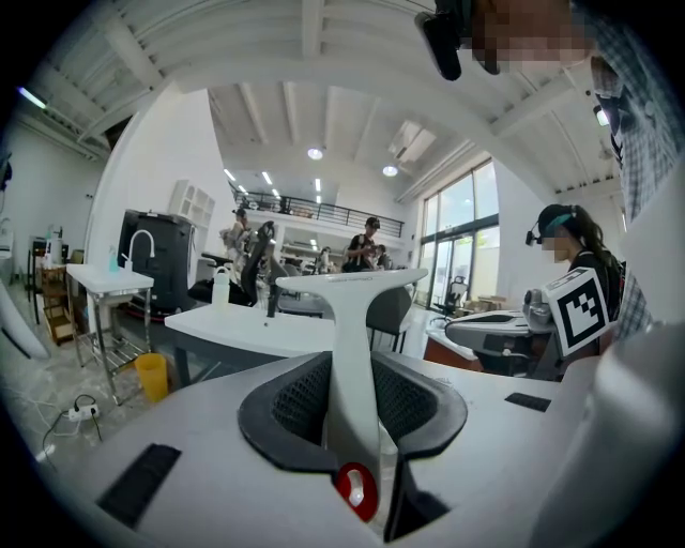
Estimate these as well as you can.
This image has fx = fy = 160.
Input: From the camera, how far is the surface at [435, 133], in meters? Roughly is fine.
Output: 3.50 m.
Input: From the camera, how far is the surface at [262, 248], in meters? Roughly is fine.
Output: 1.36 m.
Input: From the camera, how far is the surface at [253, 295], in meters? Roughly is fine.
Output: 1.33 m.
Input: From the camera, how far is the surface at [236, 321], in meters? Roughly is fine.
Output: 0.62 m.
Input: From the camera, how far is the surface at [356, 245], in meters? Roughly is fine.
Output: 1.99 m.
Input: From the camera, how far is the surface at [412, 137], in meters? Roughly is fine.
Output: 3.89 m.
